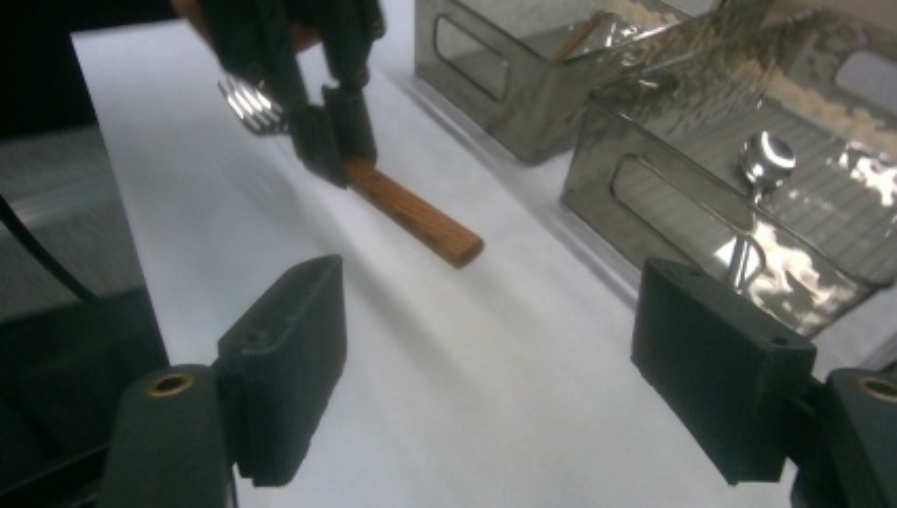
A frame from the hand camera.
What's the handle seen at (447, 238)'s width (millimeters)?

15

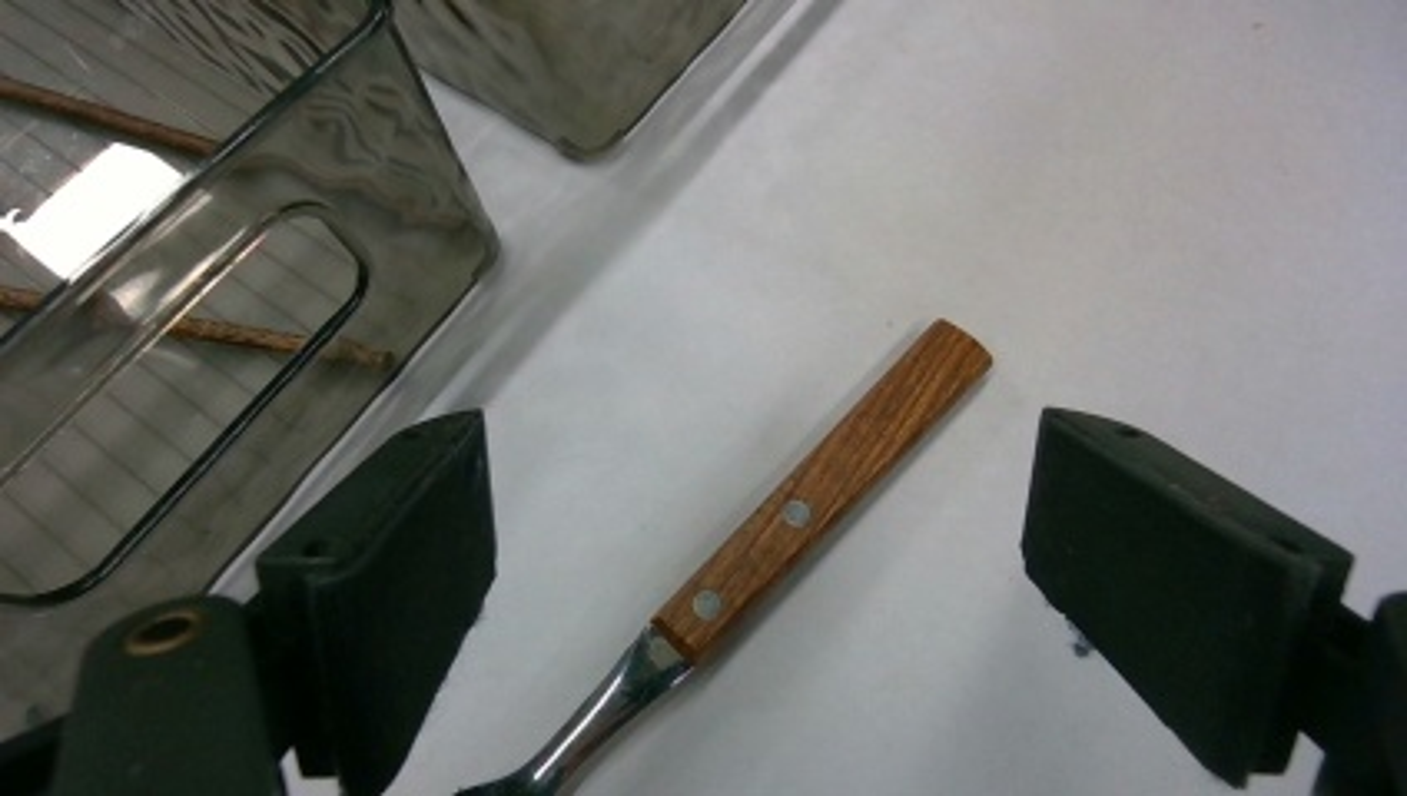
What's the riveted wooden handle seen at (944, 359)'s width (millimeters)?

13

